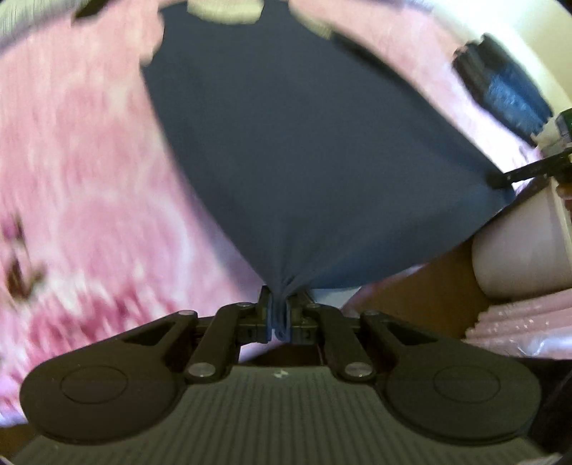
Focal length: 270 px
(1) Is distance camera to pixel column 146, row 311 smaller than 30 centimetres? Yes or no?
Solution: yes
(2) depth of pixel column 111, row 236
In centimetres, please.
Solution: roughly 23.5 centimetres
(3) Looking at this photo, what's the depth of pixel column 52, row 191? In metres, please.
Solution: roughly 0.231 metres
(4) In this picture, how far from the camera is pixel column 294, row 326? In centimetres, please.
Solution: roughly 9.9 centimetres
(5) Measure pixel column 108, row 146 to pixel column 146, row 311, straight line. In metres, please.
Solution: roughly 0.200 metres
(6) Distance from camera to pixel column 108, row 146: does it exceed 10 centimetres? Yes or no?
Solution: yes
